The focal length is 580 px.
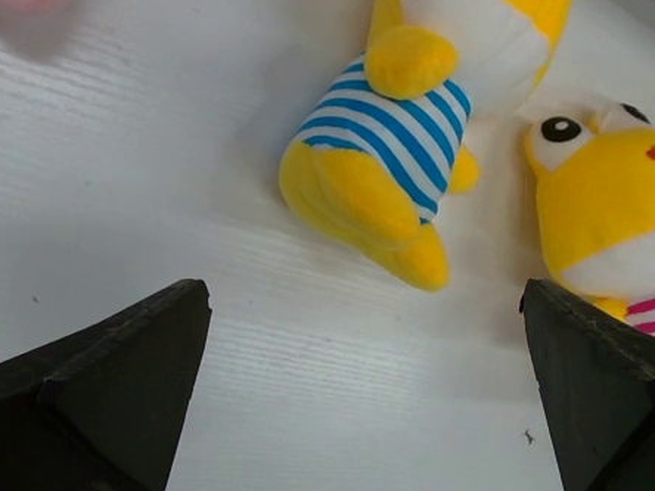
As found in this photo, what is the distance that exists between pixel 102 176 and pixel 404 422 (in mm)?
216

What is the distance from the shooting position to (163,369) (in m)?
0.12

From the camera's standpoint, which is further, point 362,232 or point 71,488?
point 362,232

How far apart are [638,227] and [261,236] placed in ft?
0.64

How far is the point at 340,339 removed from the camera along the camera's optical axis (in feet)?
1.05

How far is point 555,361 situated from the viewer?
0.395 ft

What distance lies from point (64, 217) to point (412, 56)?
0.16 metres

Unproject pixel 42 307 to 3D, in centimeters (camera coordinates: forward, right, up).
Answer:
(25.8, -12.0, -2.6)

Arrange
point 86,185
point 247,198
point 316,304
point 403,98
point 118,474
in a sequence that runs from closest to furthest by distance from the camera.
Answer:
point 118,474, point 403,98, point 86,185, point 247,198, point 316,304

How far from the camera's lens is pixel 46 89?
24.5 centimetres

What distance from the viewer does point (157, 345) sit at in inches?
4.79

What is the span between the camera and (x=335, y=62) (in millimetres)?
293

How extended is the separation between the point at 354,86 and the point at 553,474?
324 mm

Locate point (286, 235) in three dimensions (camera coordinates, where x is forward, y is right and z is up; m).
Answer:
(0.297, -0.020, 0.005)

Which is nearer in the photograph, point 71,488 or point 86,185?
point 71,488

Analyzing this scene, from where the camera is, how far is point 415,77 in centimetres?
22.6

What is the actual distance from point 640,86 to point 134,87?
1.097 feet

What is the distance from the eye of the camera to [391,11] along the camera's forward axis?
0.797 ft

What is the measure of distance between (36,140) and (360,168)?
0.13m

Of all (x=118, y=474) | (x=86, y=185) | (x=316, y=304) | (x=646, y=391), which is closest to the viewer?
(x=646, y=391)

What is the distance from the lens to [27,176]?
0.25 metres

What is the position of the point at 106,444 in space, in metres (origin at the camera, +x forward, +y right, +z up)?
(0.101, -0.037, -0.033)

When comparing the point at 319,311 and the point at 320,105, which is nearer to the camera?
the point at 320,105
